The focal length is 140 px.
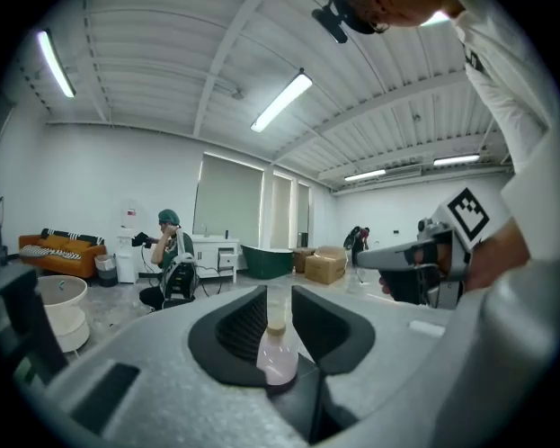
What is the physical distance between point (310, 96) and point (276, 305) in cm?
300.7

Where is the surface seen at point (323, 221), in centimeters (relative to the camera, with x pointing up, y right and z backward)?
(7.8, 156.1, -478.8)

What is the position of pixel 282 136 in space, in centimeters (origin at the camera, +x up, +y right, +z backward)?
(182.3, 5.9, -251.7)

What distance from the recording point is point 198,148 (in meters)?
2.39

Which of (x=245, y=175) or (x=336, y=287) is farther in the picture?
(x=245, y=175)

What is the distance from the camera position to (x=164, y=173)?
78.87 inches

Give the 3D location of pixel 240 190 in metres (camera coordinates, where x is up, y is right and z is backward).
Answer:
(0.797, -0.935, -3.081)

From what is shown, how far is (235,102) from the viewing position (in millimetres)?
1610

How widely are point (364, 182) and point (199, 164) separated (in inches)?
192.49

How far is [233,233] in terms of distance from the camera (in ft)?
9.79

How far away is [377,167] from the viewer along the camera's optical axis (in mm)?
3335

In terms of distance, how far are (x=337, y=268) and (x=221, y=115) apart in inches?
144.83

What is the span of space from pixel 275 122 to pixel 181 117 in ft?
5.79

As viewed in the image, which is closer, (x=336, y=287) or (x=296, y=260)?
(x=336, y=287)

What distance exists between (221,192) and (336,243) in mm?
4545

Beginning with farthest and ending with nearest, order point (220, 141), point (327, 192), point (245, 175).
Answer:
1. point (327, 192)
2. point (245, 175)
3. point (220, 141)

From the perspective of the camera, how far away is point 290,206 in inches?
159.32

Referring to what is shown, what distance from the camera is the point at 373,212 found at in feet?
13.41

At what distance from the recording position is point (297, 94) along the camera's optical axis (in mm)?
1214

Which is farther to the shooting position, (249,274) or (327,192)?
(327,192)

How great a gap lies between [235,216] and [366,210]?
13.905 ft

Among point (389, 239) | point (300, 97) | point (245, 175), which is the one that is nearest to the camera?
point (300, 97)

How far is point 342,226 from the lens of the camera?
16.223ft
